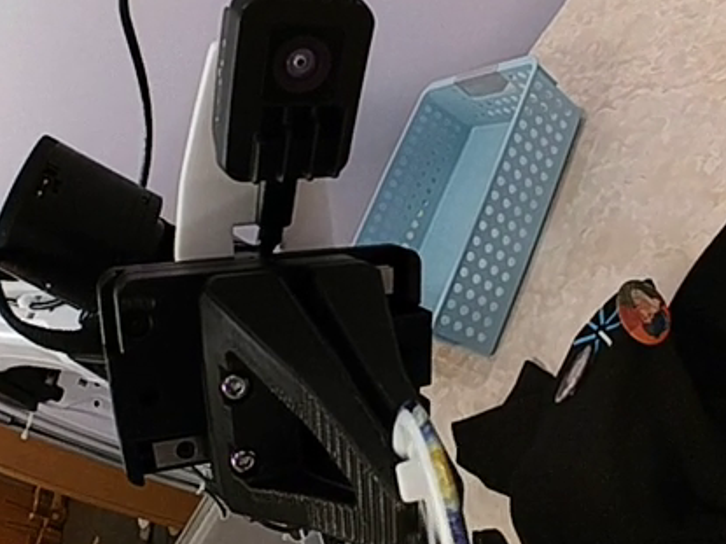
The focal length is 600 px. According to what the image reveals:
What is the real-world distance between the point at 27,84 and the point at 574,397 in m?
0.648

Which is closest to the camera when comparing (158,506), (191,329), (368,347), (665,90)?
(368,347)

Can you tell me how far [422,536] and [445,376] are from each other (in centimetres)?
49.9

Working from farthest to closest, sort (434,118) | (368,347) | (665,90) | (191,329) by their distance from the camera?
(434,118)
(665,90)
(191,329)
(368,347)

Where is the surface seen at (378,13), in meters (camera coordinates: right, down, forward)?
(0.014, -0.314, 0.679)

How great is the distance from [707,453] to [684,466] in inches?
0.56

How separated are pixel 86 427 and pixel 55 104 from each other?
1.490 ft

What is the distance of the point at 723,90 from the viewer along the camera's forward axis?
1.384ft

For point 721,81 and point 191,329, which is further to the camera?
point 721,81

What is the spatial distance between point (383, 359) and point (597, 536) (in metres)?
0.234

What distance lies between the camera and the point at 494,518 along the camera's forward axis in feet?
1.484

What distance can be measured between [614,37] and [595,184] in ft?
0.636

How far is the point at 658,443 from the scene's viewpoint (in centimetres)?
28.7

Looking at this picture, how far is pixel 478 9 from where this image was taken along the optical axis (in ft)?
2.328

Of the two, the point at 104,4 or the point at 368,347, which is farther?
the point at 104,4

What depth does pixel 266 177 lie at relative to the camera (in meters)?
0.147

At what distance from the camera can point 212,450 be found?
160mm

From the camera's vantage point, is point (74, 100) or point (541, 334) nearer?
point (541, 334)

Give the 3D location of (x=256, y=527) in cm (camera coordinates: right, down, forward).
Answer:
(-15.3, 35.0, 76.5)

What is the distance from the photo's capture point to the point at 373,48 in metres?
0.697

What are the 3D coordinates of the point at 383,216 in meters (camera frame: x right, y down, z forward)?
(0.024, -0.065, 0.693)

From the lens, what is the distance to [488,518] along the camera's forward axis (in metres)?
0.457

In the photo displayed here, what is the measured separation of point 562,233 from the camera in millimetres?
526
